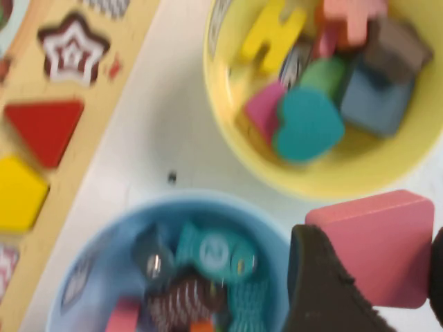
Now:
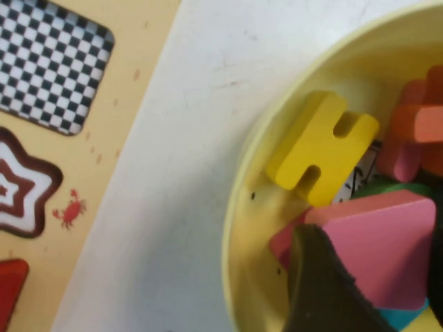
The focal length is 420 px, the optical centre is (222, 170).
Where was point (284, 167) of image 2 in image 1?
[248, 36]
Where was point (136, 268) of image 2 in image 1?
[153, 117]
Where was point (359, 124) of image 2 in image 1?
[294, 12]
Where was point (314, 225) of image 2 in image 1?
on the gripper
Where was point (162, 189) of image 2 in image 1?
[172, 63]
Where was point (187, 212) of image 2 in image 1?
[187, 80]
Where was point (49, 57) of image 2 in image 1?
out of view
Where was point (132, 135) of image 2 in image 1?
[154, 25]
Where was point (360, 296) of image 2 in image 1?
on the gripper
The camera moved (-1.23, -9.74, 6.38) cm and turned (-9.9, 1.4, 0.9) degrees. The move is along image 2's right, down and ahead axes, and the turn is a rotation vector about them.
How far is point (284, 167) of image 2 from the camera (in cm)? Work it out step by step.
Match in image 1: (248, 36)
Lens distortion: small
Without the rotation = (248, 36) rotated by (9.9, -1.4, -0.9) degrees = (236, -50)
Parallax in y = -50 - 167 = -217 px
Pixels from centre = -50 - 170 = -220 px
Depth = (focal length · move down - pixels from centre · move ahead) / parallax = (420 · (-9.74) - (-220) · 6.38) / (-217) = (-4090.8 - (-1403.6)) / (-217) = -2687.2 / (-217) = 12.4 cm
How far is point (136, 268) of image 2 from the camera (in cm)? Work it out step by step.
Match in image 1: (153, 117)
Lens distortion: small
Without the rotation = (153, 117) rotated by (9.9, -1.4, -0.9) degrees = (138, 42)
Parallax in y = 42 - 268 = -226 px
Pixels from centre = 42 - 170 = -128 px
Depth = (focal length · move down - pixels from centre · move ahead) / parallax = (420 · (-9.74) - (-128) · 6.38) / (-226) = (-4090.8 - (-816.64)) / (-226) = -3274.16 / (-226) = 14.5 cm
